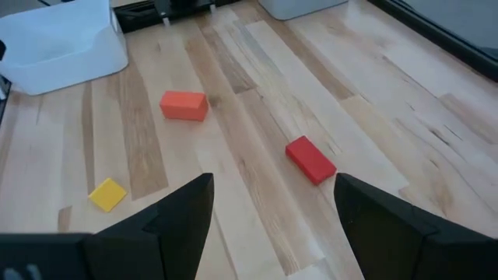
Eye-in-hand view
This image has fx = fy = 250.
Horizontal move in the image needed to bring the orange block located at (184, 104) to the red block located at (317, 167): right.
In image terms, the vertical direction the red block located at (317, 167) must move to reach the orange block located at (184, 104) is up.
